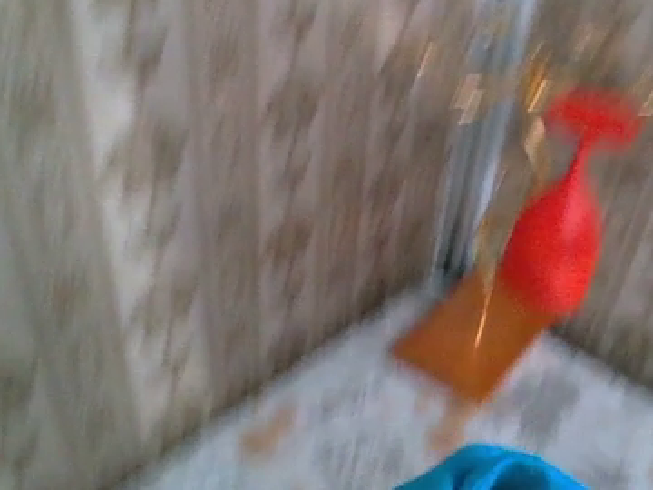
Measured from the camera, the farther of the surface at <38, 454> and the surface at <519, 360> is the surface at <519, 360>.
The estimated distance from the surface at <519, 360> to the surface at <581, 39> is thirty-six centimetres.
The actual distance between the surface at <6, 416> and the surface at <97, 135> is close to twenty-one centimetres.
